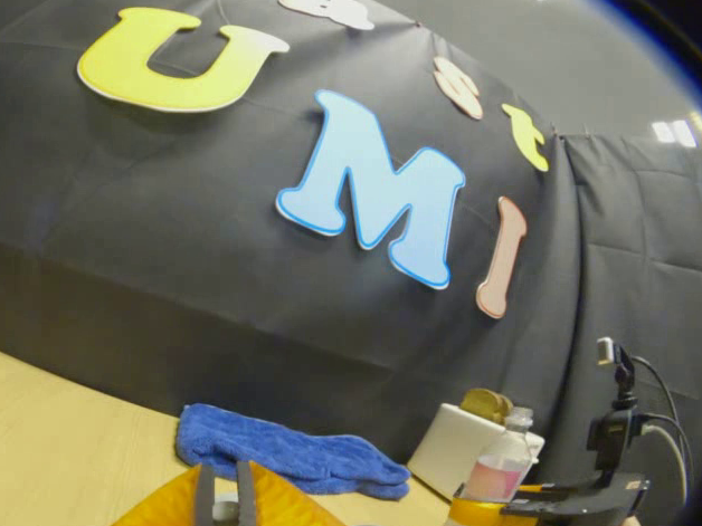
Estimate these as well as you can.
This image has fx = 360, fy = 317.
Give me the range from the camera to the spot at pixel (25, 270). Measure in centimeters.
35.7
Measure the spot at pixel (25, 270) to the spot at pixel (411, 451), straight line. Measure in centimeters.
81.8
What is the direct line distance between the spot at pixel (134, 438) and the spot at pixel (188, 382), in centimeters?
15.2
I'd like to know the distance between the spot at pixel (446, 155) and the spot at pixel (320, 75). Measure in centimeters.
33.3
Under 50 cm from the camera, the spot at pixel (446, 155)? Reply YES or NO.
NO.
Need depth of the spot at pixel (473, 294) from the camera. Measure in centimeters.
76.2
